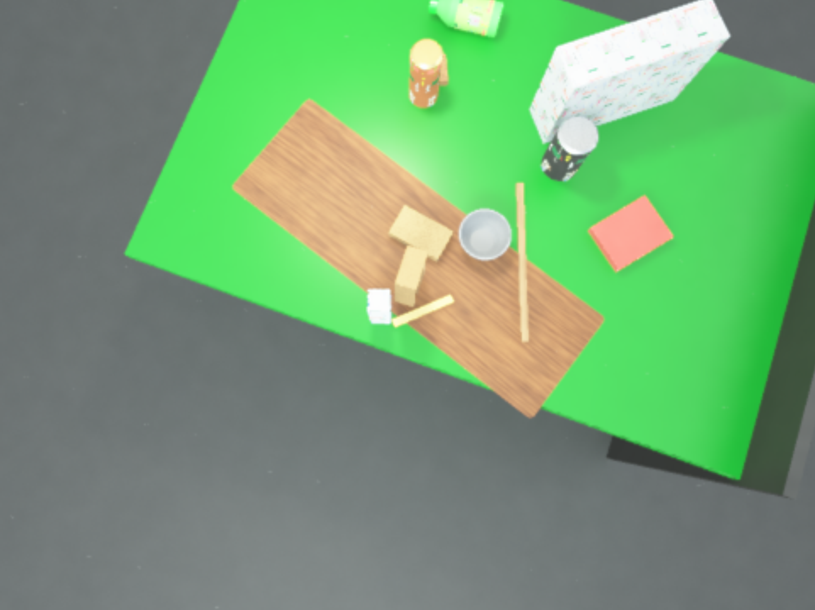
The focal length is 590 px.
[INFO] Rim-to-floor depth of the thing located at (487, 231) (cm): 3.8 cm
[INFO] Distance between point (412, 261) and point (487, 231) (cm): 22.0 cm
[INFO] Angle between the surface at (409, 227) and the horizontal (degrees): 0°
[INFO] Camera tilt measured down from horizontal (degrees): 80°
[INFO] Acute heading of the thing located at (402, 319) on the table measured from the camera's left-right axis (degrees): 24°
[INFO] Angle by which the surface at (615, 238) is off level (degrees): 0°
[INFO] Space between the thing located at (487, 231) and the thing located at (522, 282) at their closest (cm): 3.0 cm
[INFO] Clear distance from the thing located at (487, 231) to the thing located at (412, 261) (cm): 7.5 cm
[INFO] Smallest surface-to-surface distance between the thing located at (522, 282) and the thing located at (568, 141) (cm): 4.4 cm
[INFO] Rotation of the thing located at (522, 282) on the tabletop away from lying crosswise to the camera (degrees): 90°
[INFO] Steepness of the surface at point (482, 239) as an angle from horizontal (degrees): 1°
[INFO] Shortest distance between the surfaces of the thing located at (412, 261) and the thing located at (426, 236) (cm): 3.0 cm
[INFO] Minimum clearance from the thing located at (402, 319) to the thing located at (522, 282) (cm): 11.7 cm
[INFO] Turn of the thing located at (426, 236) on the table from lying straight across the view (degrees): 29°
